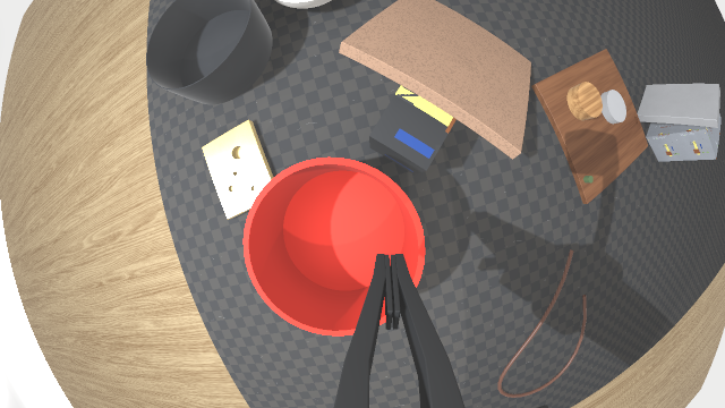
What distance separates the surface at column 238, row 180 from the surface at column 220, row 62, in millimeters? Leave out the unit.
141
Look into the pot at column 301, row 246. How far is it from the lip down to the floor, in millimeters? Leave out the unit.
81
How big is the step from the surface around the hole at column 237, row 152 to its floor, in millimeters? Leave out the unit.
8
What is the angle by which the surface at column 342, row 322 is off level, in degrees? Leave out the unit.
90
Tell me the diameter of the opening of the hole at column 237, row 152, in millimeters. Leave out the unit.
14
